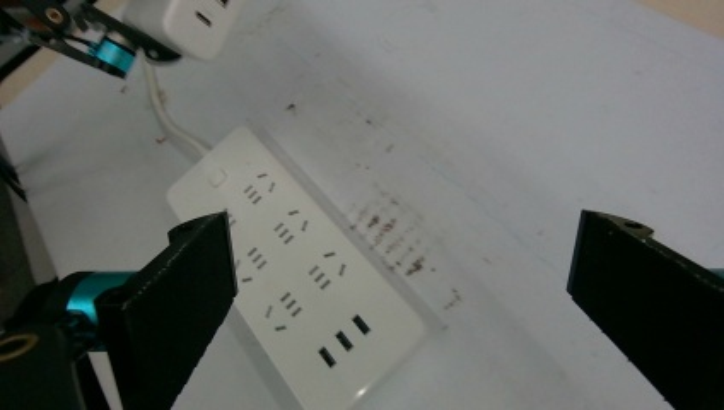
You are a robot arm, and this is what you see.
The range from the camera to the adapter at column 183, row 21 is 6 in.
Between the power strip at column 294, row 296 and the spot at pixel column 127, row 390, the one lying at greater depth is the power strip at column 294, row 296.
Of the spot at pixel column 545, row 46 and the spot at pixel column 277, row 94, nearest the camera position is the spot at pixel column 545, row 46.
